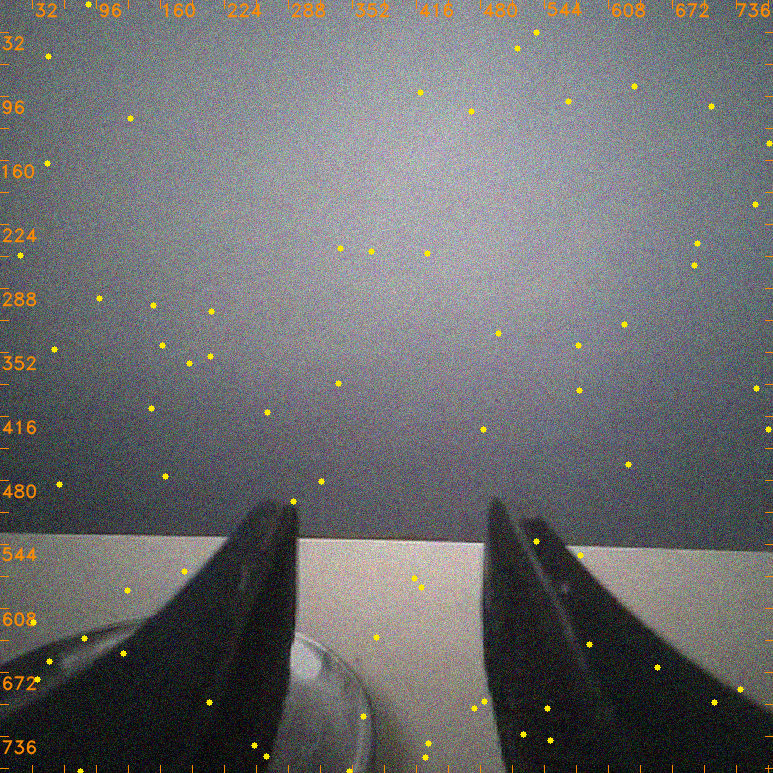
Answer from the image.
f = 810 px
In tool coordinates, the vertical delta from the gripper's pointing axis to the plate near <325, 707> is 29.7 centimetres down.
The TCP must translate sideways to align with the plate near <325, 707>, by 3.8 centimetres left.
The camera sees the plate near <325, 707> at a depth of 48.1 centimetres.
